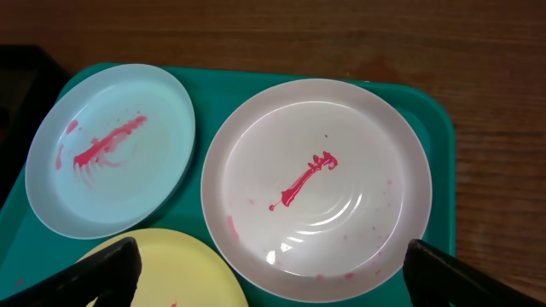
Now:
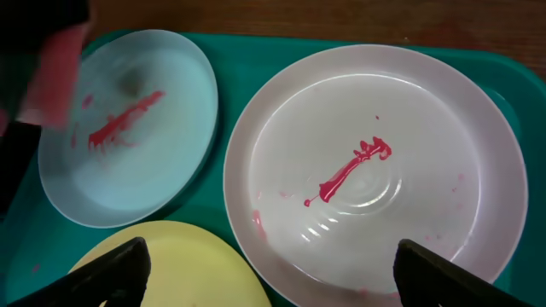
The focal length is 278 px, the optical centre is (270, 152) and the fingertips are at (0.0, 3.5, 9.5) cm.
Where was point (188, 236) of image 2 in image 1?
[172, 241]
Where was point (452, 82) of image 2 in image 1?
[380, 108]
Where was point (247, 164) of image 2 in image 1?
[221, 176]
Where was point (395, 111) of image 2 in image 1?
[339, 130]
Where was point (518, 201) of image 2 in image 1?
[426, 199]
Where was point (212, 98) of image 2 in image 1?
[190, 122]
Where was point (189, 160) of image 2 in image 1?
[169, 176]
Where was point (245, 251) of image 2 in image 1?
[221, 251]
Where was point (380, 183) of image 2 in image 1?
[329, 189]
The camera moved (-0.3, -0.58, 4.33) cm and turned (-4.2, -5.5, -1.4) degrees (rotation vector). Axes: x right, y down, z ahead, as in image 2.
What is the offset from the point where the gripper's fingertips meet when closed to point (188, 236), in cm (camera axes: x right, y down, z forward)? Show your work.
Same point in image 1: (172, 241)
Lens distortion: small
With the camera's turn undone = (172, 241) rotated by (4.2, 5.5, 1.4) degrees = (201, 215)
Shift in y = 215 - 236 = -21 px
Pixels from centre = 215 - 152 = 63 px
Depth = (focal length * move down - pixels from centre * move ahead) / shift = (278 * (-0.58) - 63 * 4.33) / (-21) = (-161.24 - 272.79) / (-21) = -434.03 / (-21) = 20.7 cm
Right of the camera = (x - centre x) * depth / focal length = (188 - 270) * 20.7 / 278 = -6.1 cm
Down from the camera = (y - centre y) * depth / focal length = (236 - 152) * 20.7 / 278 = 6.3 cm
From the fingertips = (right, down, depth) - fingertips = (-6.1, 6.3, 20.7) - (0.0, 3.5, 9.5) = (-6.1, 2.8, 11.2) cm
Is that point where the fingertips would close? no
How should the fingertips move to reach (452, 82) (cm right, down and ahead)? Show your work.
Same point in image 1: (380, 108)
Lens distortion: small
With the camera's turn undone = (380, 108) rotated by (4.2, 5.5, 1.4) degrees = (415, 88)
Shift in x = 415 - 452 = -37 px
Pixels from centre = 415 - 270 = 145 px
Depth = (focal length * move right - pixels from centre * move ahead) / shift = (278 * (-0.3) - 145 * 4.33) / (-37) = (-83.4 - 627.85) / (-37) = -711.25 / (-37) = 19.2 cm
Right of the camera = (x - centre x) * depth / focal length = (452 - 270) * 19.2 / 278 = 12.6 cm
Down from the camera = (y - centre y) * depth / focal length = (82 - 152) * 19.2 / 278 = -4.8 cm
From the fingertips = (right, down, depth) - fingertips = (12.6, -4.8, 19.2) - (0.0, 3.5, 9.5) = (12.6, -8.3, 9.7) cm
Is that point where the fingertips would close? no
